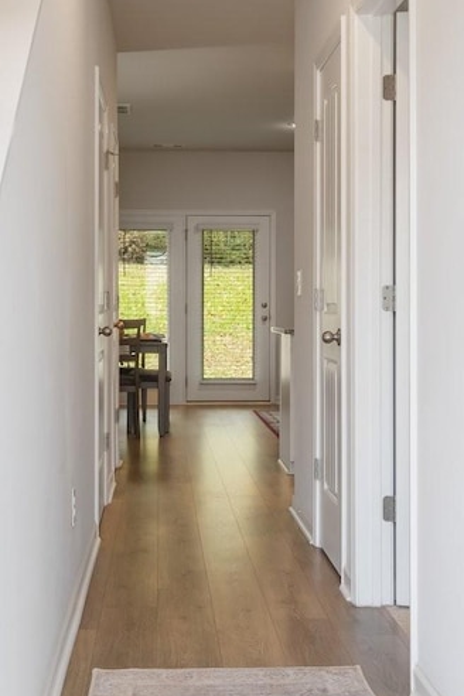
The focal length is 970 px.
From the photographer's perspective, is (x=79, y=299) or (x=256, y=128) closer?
(x=79, y=299)

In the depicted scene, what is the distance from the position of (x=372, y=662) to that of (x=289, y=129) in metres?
6.91

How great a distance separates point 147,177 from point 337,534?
7.12 m

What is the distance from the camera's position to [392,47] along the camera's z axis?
323 cm

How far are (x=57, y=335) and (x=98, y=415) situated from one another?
160 cm

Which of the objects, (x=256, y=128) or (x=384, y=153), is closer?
(x=384, y=153)

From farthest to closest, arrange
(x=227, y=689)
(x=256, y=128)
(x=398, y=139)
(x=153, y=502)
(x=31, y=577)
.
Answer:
(x=256, y=128)
(x=153, y=502)
(x=398, y=139)
(x=227, y=689)
(x=31, y=577)

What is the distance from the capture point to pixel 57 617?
252cm

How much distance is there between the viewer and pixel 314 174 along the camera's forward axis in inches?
160

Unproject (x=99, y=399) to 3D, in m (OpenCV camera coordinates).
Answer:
(-0.59, 0.23, 4.32)

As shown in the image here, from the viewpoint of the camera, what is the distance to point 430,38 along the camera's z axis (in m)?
2.33

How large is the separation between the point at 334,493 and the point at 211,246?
22.3 ft

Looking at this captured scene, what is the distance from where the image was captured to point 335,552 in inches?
145

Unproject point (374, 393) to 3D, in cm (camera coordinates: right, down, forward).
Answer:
(47, 15, 324)

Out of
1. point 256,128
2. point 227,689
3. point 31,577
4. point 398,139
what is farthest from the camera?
point 256,128

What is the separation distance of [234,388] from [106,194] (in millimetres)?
5573

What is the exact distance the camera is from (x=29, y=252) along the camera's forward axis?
2.01m

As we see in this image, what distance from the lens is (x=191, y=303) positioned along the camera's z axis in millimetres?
10294

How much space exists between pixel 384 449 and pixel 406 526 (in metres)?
0.27

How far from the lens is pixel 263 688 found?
254 cm

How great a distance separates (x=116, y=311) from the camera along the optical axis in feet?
19.4

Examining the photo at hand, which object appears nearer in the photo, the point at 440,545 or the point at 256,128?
the point at 440,545

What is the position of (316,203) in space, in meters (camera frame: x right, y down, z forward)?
(0.35, -0.61, 4.08)
